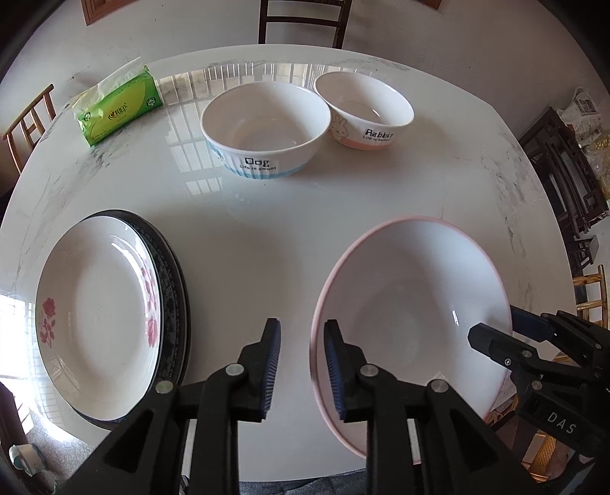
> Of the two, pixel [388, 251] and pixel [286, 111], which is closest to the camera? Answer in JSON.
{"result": "pixel [388, 251]"}
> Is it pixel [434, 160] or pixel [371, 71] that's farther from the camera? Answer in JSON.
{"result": "pixel [371, 71]"}
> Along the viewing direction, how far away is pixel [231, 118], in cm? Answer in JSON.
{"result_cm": 19.8}
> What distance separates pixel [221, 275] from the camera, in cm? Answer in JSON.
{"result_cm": 18.8}
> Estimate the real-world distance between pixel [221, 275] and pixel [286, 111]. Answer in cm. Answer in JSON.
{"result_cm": 18.3}
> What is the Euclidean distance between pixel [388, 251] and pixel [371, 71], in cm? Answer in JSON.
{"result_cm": 43.3}
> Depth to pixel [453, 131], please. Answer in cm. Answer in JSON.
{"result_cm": 30.6}
